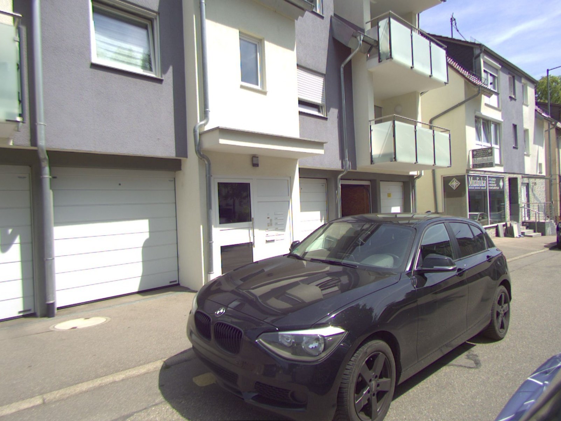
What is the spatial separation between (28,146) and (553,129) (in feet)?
101

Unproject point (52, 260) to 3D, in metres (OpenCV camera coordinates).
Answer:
(-3.70, 0.79, 5.44)

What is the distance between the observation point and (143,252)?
650 centimetres

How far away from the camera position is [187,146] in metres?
6.60

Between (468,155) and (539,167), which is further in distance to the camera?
(539,167)

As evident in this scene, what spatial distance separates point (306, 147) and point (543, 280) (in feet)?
18.4

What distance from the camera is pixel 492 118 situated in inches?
676

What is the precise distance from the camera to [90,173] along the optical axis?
19.2ft

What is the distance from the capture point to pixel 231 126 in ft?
22.6

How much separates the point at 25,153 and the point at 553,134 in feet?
101

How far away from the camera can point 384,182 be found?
13013 millimetres

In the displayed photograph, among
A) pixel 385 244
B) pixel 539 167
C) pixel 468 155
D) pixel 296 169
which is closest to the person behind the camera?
pixel 385 244

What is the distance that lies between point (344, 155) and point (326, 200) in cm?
140

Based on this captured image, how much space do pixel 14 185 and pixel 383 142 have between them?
8767 millimetres

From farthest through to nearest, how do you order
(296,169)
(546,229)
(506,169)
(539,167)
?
(539,167) → (546,229) → (506,169) → (296,169)

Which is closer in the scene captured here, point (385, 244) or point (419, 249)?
point (419, 249)

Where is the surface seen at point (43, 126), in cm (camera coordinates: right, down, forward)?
(-340, -116, 477)

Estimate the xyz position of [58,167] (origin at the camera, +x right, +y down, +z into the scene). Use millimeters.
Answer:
(-3643, -672, 5503)

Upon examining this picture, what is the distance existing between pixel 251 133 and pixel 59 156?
3.21 m

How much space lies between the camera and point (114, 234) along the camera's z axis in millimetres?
6129

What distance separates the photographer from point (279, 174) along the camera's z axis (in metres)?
7.91

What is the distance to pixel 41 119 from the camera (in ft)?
15.4

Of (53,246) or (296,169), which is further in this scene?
(296,169)
